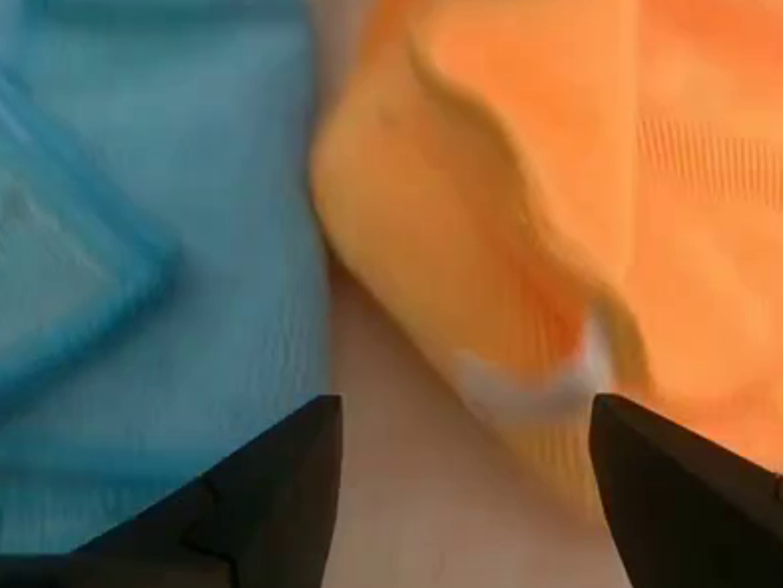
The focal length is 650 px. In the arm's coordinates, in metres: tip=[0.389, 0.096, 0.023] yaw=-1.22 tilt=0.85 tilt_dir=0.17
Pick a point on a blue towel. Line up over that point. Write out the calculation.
Blue towel: at (2, 206)
Spot straight below the gripper: (432, 467)
Gap right in the image ≈ -0.090 m
Gap up in the image ≈ 0.040 m
Image right, in the arm's axes = (cos(yaw), sin(yaw)) = (cos(-1.22), sin(-1.22)) = (0.344, -0.939)
Image up, in the arm's axes = (-sin(yaw), cos(yaw)) = (0.939, 0.344)
Move = gap right * image right + gap up * image up = -0.090 * (0.344, -0.939) + 0.040 * (0.939, 0.344) = (0.007, 0.098) m
New position = tip + move = (0.389, 0.096) + (0.007, 0.098) = (0.396, 0.194) m
Length of the move = sqrt(0.007^2 + 0.098^2) = 0.098 m
Already lined up (within 0.02 m)? 0.098 >= 0.02, so no
